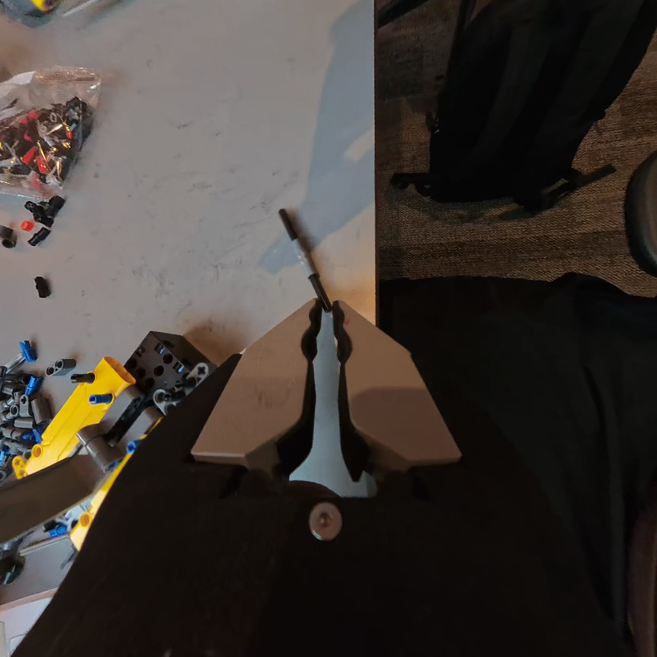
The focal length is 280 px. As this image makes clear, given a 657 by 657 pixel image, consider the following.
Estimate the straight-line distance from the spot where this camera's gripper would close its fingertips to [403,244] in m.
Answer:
0.759

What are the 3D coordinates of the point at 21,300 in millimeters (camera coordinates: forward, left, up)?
(209, 232, 21)

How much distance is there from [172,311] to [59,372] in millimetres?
88

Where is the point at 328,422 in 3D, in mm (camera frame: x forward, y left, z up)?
(147, 0, -50)

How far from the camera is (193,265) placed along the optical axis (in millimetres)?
180

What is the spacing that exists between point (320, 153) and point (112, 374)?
6.77 inches

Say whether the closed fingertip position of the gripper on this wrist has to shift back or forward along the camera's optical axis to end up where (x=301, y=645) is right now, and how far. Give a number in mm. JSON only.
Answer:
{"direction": "back", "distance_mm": 115}

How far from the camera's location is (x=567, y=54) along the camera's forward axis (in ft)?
1.394

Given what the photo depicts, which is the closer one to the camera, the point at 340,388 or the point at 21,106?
the point at 340,388

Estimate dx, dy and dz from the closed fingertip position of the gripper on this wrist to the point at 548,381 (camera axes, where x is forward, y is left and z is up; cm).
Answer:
(4.4, -15.7, -5.2)

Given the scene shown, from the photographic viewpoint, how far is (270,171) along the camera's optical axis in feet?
0.578

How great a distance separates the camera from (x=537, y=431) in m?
0.196

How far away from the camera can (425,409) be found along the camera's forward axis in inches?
2.98

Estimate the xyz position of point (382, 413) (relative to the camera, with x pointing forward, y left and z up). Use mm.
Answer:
(75, -15, -23)

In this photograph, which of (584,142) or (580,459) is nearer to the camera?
(580,459)

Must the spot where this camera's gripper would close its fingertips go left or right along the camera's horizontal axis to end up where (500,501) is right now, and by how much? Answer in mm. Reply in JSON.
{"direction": "right", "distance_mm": 35}

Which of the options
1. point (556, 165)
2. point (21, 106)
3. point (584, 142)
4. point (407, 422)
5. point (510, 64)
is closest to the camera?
point (407, 422)

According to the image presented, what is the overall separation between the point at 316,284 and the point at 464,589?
5.20 inches

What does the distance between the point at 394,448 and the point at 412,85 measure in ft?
3.917

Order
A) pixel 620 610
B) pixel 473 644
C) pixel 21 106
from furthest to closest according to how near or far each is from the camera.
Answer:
pixel 21 106, pixel 620 610, pixel 473 644

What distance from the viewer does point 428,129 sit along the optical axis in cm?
86.6

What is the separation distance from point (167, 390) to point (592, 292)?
1.044 ft

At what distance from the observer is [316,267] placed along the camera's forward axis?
0.528 feet

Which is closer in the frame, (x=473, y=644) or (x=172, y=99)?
(x=473, y=644)

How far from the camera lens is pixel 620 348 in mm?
192

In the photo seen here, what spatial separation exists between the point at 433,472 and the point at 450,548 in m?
0.016

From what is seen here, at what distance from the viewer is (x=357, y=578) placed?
0.043 m
